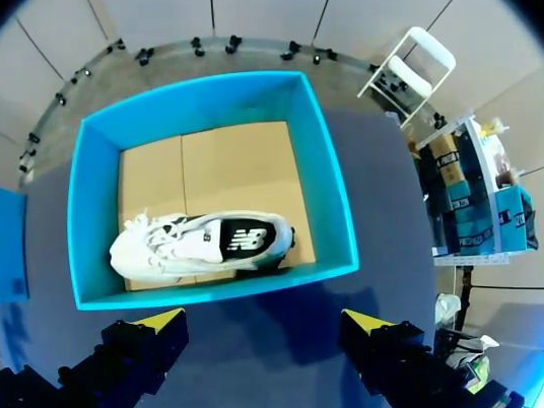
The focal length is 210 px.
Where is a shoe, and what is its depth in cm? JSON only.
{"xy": [166, 249], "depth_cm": 26.0}
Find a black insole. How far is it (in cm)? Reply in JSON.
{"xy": [246, 239], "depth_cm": 31.6}
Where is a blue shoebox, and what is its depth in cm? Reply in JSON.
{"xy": [207, 103], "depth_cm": 29.5}
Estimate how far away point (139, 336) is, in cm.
7.0
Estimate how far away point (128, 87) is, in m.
1.166
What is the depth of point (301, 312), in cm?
36.0
